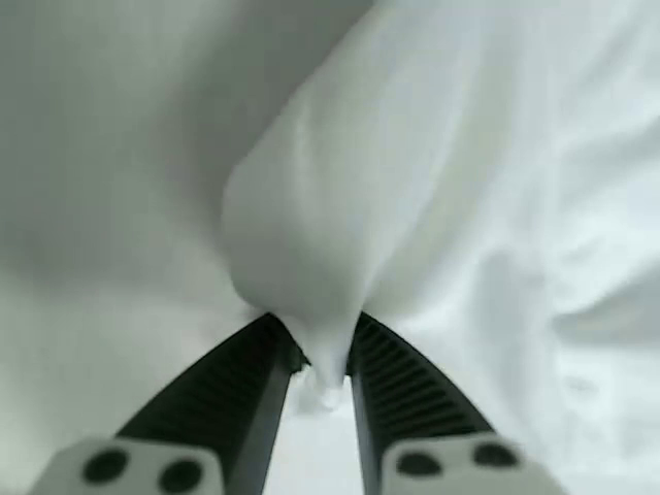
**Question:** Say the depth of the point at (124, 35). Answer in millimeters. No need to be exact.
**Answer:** About 83mm.

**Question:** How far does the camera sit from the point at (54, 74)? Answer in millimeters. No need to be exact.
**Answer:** About 87mm.

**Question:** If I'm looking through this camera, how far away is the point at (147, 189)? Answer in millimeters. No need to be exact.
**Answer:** About 98mm.

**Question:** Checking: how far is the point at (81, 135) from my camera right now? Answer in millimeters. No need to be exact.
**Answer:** About 93mm.

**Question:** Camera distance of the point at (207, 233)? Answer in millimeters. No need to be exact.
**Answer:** About 105mm.

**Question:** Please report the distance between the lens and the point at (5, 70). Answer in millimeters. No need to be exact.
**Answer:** About 87mm.

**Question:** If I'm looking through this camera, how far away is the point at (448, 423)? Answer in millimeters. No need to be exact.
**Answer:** About 88mm.

